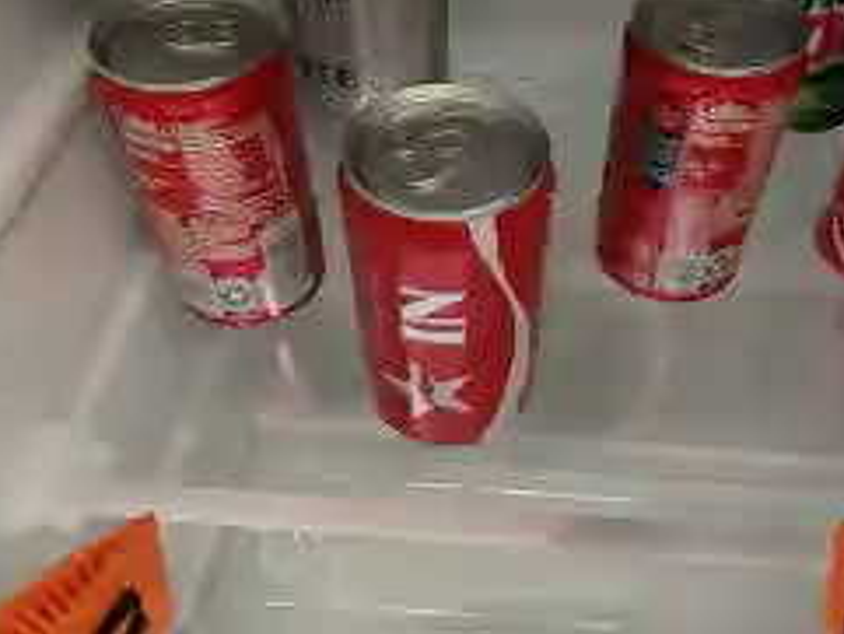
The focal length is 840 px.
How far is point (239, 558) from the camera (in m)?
0.46
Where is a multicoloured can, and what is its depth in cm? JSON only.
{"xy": [187, 68], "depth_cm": 23.5}
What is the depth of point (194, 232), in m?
0.27
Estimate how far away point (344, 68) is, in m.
0.33
